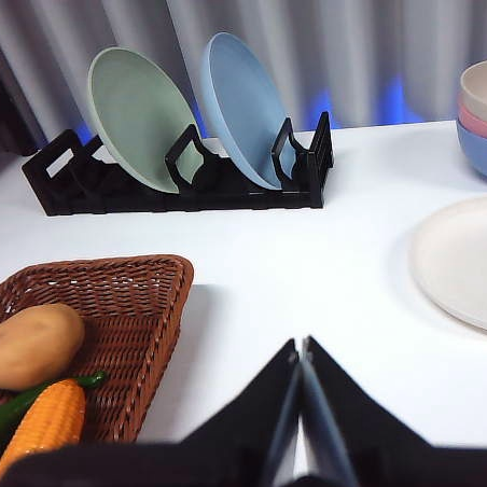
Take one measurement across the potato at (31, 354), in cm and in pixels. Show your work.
Actual size ≈ 6.1 cm
Opposite edges: (13, 316), (45, 381)
Apparent size = sqrt((45 - 13)^2 + (381 - 316)^2) = 72 px
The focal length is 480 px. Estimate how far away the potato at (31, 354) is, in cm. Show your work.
Distance = focal length * actual size / apparent size = 480 * 6.1 / 72 = 40.7 cm
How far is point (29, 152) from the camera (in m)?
0.867
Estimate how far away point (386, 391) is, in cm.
39.1
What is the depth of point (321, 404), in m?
0.096
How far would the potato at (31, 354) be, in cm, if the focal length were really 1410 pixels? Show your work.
Distance = focal length * actual size / apparent size = 1410 * 6.1 / 72 = 119.5 cm
